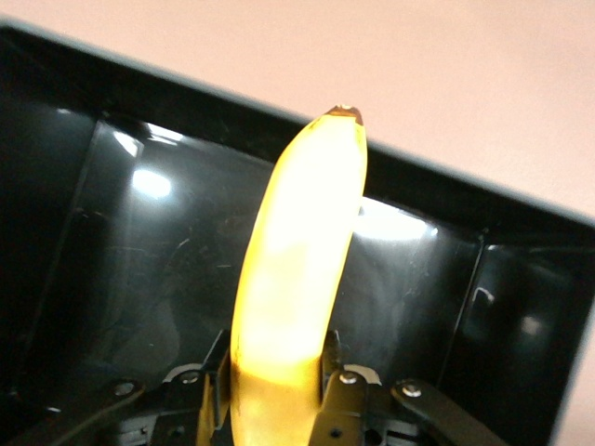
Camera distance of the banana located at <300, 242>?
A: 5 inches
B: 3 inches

A

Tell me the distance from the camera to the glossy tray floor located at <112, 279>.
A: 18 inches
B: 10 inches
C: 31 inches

B

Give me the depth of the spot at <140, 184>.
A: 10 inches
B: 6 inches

A

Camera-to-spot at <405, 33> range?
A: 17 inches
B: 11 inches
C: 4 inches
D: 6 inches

B

